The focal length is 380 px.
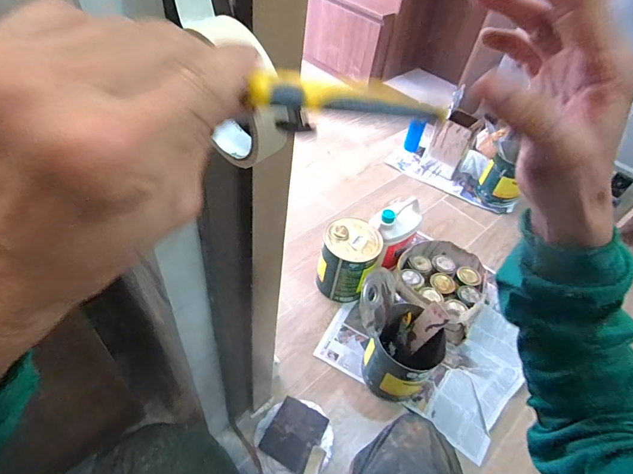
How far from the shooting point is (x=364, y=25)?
1.842 metres

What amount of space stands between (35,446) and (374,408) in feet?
2.472

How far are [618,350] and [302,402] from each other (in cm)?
75.6

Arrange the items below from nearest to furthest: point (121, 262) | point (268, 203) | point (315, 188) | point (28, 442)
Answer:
point (121, 262)
point (268, 203)
point (28, 442)
point (315, 188)

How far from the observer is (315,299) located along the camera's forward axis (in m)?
1.165

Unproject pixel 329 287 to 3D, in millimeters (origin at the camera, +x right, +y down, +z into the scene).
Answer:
(36, 149, 1118)

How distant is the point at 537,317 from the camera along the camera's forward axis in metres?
0.319

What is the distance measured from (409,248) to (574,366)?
0.875 metres

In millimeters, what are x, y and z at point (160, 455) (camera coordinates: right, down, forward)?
(-280, 392, 662)

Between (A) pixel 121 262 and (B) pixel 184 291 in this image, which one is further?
(B) pixel 184 291

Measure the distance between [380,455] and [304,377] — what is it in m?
0.293

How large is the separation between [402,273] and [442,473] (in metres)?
0.535

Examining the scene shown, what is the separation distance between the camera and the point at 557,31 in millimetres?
234

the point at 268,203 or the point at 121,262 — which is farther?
the point at 268,203

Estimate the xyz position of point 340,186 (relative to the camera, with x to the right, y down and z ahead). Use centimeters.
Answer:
(9.7, -20.8, 155.9)

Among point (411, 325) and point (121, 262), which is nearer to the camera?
point (121, 262)

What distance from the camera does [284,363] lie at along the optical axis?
1.004 meters

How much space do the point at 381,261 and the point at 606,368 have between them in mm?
816

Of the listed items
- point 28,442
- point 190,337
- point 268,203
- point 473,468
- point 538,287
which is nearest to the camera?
point 538,287

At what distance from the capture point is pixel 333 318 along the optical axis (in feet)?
3.648

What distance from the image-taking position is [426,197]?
5.275 feet

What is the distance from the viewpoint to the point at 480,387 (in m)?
1.028

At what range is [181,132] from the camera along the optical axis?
119 millimetres
